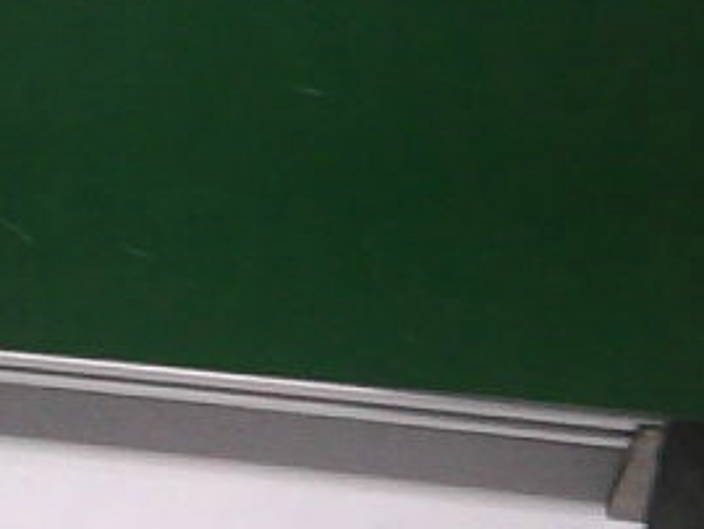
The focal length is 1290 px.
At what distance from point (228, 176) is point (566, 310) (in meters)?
0.089

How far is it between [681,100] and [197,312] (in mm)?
132

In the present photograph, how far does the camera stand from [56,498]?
366 millimetres

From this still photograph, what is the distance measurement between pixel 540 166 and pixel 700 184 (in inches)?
1.48

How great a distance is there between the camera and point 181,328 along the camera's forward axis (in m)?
0.309

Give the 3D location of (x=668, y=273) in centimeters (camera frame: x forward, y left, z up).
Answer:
(31.3, -7.4, -0.2)

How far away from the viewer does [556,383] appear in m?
0.302

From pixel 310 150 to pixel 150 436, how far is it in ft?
0.334

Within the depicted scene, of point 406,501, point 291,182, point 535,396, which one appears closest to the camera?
point 535,396

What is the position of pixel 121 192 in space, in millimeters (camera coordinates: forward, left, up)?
(325, 59, 18)

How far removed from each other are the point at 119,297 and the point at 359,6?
4.08 inches

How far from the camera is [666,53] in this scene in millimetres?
338

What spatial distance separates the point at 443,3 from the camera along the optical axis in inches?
13.65

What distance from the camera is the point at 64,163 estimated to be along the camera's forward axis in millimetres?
329

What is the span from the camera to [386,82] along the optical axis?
337mm

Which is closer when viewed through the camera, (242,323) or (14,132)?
(242,323)

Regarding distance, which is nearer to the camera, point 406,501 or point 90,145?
point 90,145

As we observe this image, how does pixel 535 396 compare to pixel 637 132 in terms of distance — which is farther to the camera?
pixel 637 132

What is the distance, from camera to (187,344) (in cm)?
30.8

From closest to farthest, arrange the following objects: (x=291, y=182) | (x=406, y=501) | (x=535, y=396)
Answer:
(x=535, y=396), (x=291, y=182), (x=406, y=501)

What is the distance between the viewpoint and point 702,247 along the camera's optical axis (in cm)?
31.5

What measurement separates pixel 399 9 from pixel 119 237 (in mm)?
98

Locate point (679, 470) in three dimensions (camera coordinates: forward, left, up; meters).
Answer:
(0.110, -0.026, -0.017)
